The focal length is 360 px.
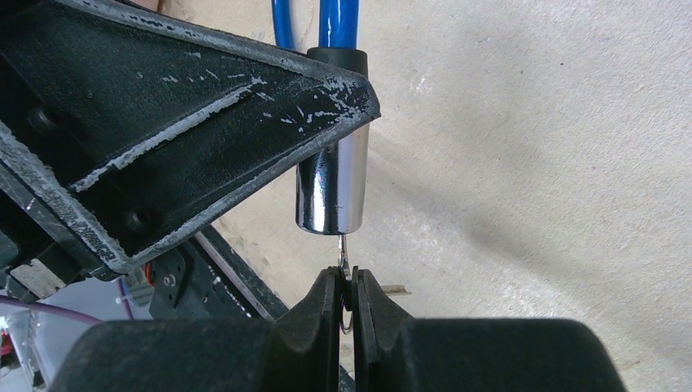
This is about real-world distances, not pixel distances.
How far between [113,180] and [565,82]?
0.19m

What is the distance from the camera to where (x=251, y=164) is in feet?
0.33

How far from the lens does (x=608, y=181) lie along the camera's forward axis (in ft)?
0.53

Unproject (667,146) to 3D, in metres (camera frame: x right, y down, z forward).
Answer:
(0.135, -0.023, 0.150)

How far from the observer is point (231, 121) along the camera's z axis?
0.10 metres

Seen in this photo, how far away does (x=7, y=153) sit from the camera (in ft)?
0.24

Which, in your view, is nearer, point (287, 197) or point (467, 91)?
point (467, 91)

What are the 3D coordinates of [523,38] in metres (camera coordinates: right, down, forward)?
(0.087, -0.082, 0.179)

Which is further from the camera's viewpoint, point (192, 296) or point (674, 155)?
point (192, 296)

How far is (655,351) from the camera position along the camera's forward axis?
0.515 feet

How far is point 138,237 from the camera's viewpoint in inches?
3.56

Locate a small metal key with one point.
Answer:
(343, 257)

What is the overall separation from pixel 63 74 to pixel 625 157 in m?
0.21

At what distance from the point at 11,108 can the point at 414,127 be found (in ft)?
0.60

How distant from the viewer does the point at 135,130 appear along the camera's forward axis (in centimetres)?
9.0

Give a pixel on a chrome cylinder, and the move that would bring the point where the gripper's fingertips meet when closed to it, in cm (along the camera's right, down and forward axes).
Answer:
[333,192], offset (-0.4, -3.8, -3.1)

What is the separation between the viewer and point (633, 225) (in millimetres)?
158

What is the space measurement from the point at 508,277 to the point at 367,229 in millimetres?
93
